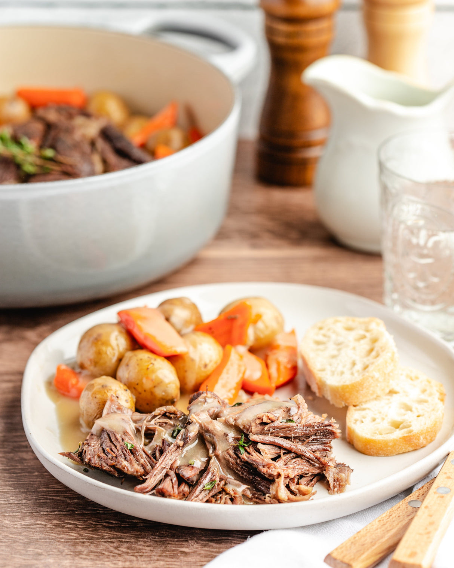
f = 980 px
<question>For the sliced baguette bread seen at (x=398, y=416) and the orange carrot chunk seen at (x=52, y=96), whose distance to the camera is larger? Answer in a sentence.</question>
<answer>I'd go with the orange carrot chunk.</answer>
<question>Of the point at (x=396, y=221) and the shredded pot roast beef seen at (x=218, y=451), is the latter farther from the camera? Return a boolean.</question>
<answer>False</answer>
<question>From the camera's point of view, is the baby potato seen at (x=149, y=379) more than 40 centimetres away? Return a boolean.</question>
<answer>True</answer>
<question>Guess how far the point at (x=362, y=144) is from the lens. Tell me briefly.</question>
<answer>Around 72.9 centimetres.</answer>
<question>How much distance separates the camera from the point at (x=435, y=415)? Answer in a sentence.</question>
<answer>It's roughly 54.1 centimetres from the lens.</answer>
